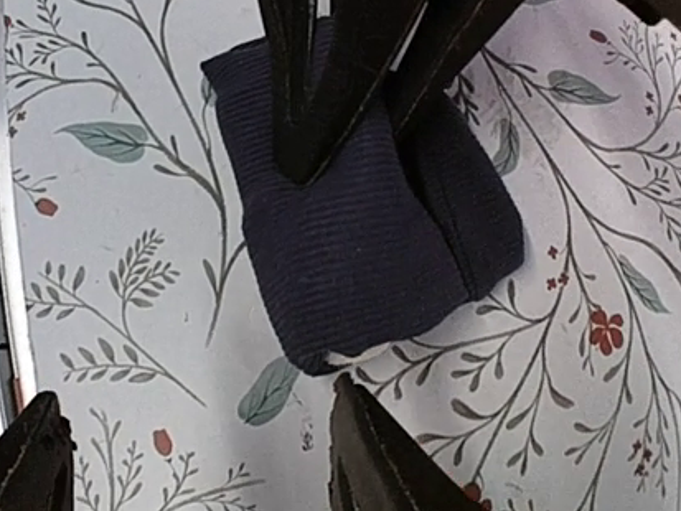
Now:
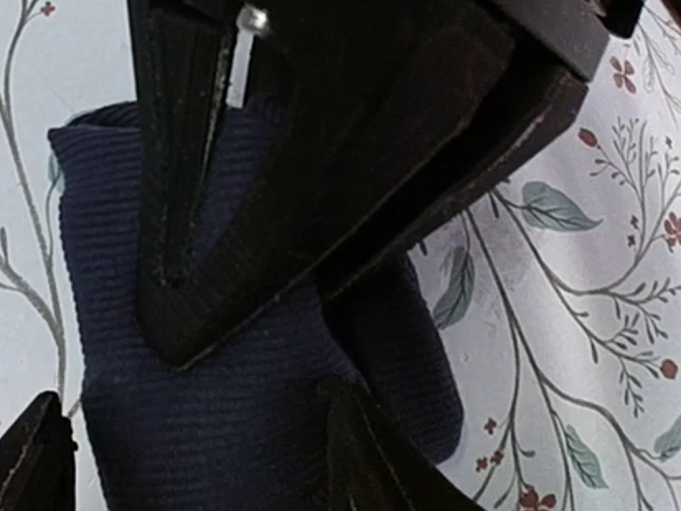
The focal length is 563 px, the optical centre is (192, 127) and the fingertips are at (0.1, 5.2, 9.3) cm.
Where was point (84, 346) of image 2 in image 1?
[241, 190]
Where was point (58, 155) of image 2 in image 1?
[209, 75]
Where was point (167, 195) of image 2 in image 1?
[287, 69]
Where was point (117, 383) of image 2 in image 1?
[265, 201]
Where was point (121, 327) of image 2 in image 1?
[265, 169]
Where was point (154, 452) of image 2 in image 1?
[297, 242]
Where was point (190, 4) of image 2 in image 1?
out of view
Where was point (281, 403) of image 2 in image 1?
[379, 198]
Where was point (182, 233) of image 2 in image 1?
[300, 94]
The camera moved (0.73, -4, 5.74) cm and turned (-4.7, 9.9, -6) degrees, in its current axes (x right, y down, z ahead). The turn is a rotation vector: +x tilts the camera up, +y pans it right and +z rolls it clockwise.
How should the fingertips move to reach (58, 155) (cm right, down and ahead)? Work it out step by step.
Match in image 1: (209, 75)
Lens distortion: small
Without the rotation = (209, 75) rotated by (4.7, -9.9, 6) degrees = (119, 24)
Disparity in y = 24 - 155 = -131 px
Pixels from centre = 24 - 127 = -103 px
Depth = (focal length * move down - pixels from centre * move ahead) / disparity = (563 * (-4) - (-103) * 5.74) / (-131) = (-2252 - (-591.22)) / (-131) = -1660.78 / (-131) = 12.7 cm
Right of the camera = (x - centre x) * depth / focal length = (58 - 192) * 12.7 / 563 = -3.0 cm
Down from the camera = (y - centre y) * depth / focal length = (155 - 127) * 12.7 / 563 = 0.6 cm
From the fingertips = (right, down, depth) - fingertips = (-3.0, 0.6, 12.7) - (0.1, 5.2, 9.3) = (-3.1, -4.6, 3.4) cm
Between the fingers? no
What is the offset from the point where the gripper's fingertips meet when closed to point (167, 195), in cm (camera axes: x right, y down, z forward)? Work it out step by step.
Match in image 1: (287, 69)
Lens distortion: small
Without the rotation = (287, 69) rotated by (4.7, -9.9, 6) degrees = (197, 28)
Disparity in y = 28 - 195 = -167 px
Pixels from centre = 28 - 127 = -99 px
Depth = (focal length * move down - pixels from centre * move ahead) / disparity = (563 * (-4) - (-99) * 5.74) / (-167) = (-2252 - (-568.26)) / (-167) = -1683.74 / (-167) = 10.1 cm
Right of the camera = (x - centre x) * depth / focal length = (167 - 192) * 10.1 / 563 = -0.4 cm
Down from the camera = (y - centre y) * depth / focal length = (195 - 127) * 10.1 / 563 = 1.2 cm
From the fingertips = (right, down, depth) - fingertips = (-0.4, 1.2, 10.1) - (0.1, 5.2, 9.3) = (-0.5, -4.0, 0.8) cm
Between the fingers? no
